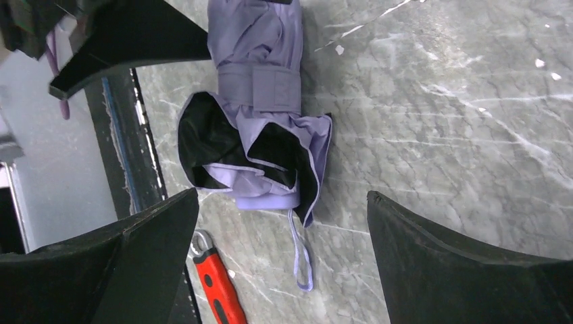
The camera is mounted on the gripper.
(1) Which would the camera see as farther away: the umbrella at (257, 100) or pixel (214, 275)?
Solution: pixel (214, 275)
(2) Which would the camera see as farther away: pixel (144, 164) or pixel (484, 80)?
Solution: pixel (144, 164)
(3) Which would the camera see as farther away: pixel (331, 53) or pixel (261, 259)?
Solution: pixel (261, 259)
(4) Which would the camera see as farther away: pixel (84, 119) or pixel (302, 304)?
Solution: pixel (84, 119)
